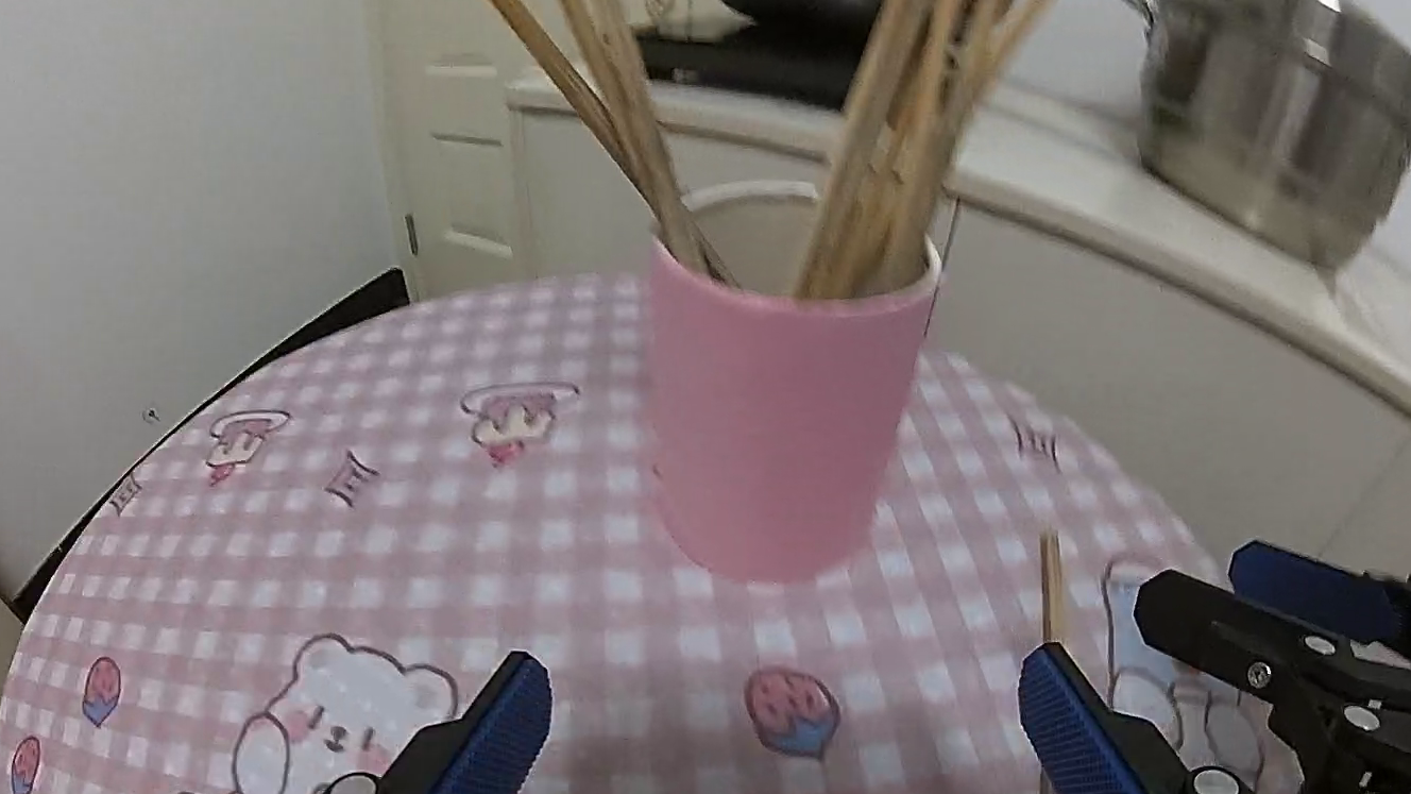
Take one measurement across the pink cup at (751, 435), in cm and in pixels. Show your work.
Real size ~ 12.9 cm
Opposite edges: (716, 572), (816, 192)
Size in the image = sqrt((816 - 716)**2 + (572 - 192)**2) = 393 px
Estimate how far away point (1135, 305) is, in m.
0.370
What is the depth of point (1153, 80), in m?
0.427
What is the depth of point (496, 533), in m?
0.222
